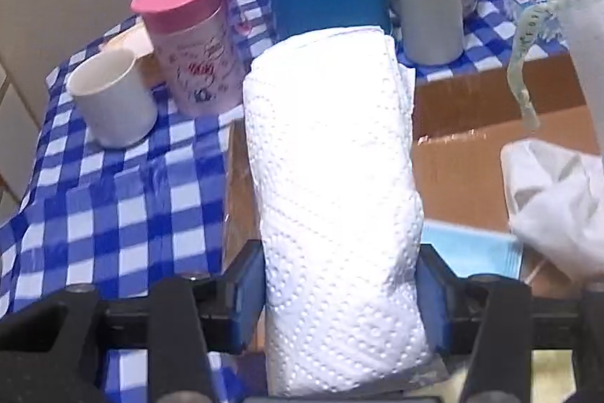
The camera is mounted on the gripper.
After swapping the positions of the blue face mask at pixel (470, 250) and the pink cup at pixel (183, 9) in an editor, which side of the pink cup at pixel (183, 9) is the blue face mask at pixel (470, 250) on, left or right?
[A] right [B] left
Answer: B
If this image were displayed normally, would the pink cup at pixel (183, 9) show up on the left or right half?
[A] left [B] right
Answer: A
